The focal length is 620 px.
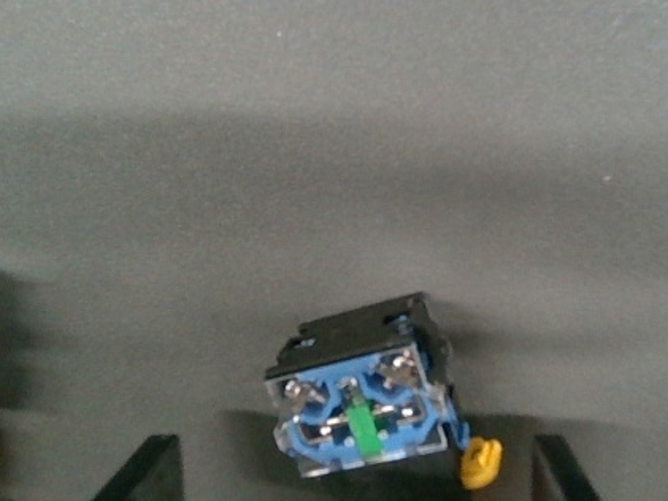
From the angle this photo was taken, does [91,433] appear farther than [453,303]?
Yes

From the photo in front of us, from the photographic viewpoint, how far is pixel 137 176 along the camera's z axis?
150 millimetres

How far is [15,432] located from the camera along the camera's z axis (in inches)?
7.19

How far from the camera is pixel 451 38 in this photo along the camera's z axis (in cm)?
12.8

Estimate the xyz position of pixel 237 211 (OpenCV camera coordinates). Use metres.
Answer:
(-0.023, -0.009, 0.149)

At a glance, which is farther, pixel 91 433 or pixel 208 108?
pixel 91 433

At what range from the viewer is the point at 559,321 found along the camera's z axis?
0.471ft

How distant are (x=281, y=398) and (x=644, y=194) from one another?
92mm

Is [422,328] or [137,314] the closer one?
[422,328]

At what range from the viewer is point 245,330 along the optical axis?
0.522 feet

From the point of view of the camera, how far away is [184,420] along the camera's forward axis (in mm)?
171

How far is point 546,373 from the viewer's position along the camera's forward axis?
0.148m

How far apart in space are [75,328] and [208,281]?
0.133 ft

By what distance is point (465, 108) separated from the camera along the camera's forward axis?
132 mm

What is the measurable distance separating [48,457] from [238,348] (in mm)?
71

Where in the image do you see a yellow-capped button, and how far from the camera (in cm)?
(368, 406), 13.0 cm

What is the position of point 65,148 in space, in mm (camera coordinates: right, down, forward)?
(-64, -24, 151)

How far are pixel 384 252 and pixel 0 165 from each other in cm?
9.6
